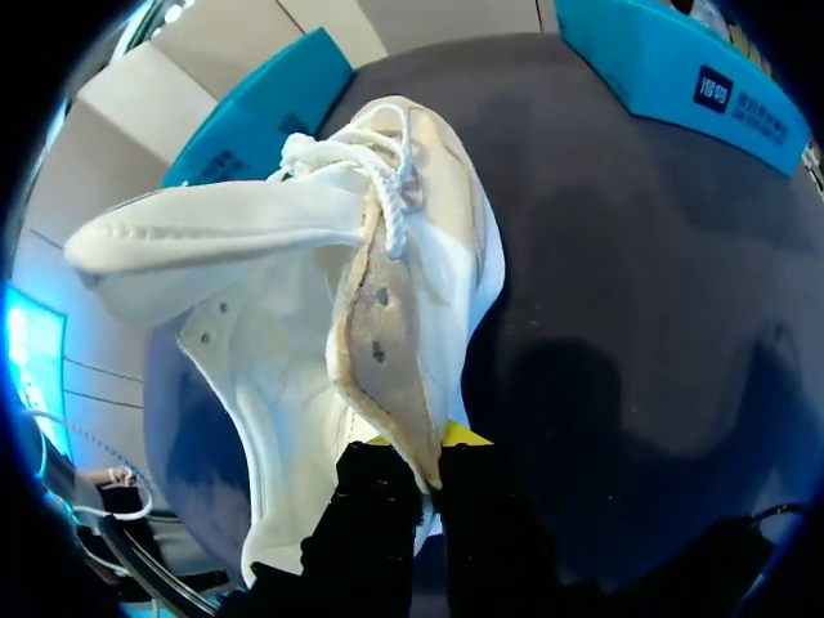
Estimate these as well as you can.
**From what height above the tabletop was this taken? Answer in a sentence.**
It's 16.4 centimeters up.

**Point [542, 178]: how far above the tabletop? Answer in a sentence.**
Its height is 0.0 centimeters.

